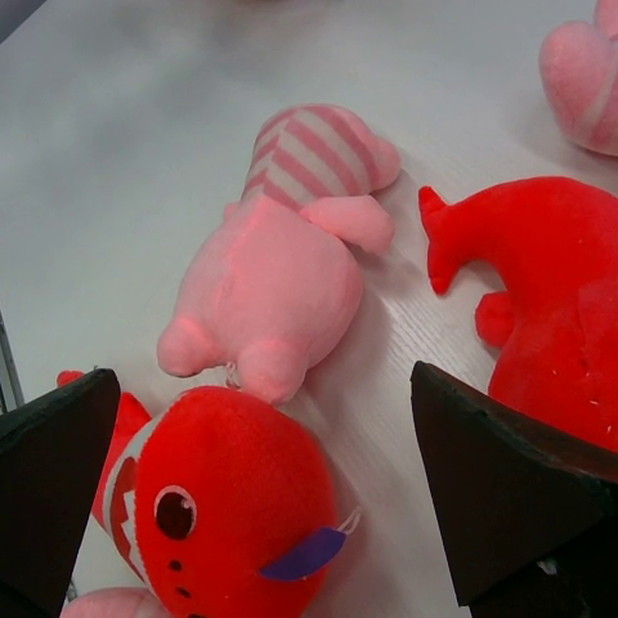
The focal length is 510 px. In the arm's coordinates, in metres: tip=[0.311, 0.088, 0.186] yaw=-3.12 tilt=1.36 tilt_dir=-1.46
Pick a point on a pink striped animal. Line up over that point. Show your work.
Pink striped animal: pixel (614, 74)
Going straight down, the gripper lands at: (382, 467)
Offset right in the image: about 0.148 m
Offset up in the image: about 0.165 m
Image right, in the arm's axes = (cos(yaw), sin(yaw)) = (cos(-3.12), sin(-3.12)) = (-1.000, -0.022)
Image up, in the arm's axes = (-sin(yaw), cos(yaw)) = (0.022, -1.000)
Move = offset right * image right + offset up * image up = 0.148 * (-1.000, -0.022) + 0.165 * (0.022, -1.000) = (-0.144, -0.168) m
Goal = tip + move = (0.311, 0.088) + (-0.144, -0.168) = (0.167, -0.080) m
Distance to move = sqrt((-0.144)^2 + (-0.168)^2) = 0.221 m
Lined up already (within 0.02 m)? 0.221 >= 0.02, so no
